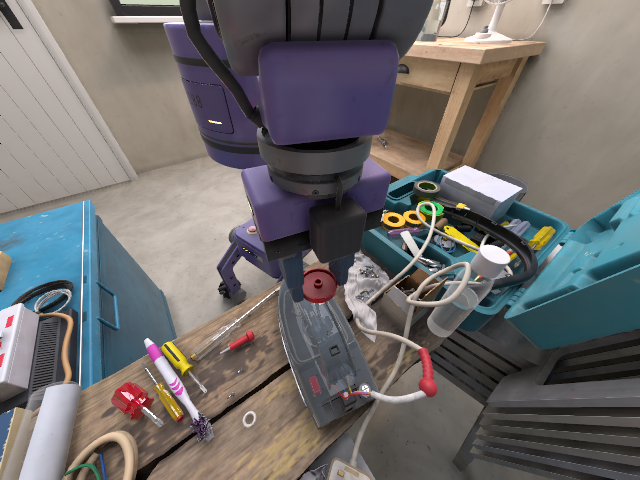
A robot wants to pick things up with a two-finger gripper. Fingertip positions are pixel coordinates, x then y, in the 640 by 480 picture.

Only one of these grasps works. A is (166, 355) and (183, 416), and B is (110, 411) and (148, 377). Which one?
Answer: B

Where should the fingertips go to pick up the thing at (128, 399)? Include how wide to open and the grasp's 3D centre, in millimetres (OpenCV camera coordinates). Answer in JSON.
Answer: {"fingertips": [[119, 425], [158, 386]], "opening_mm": 47, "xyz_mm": [-222, 204, 283]}

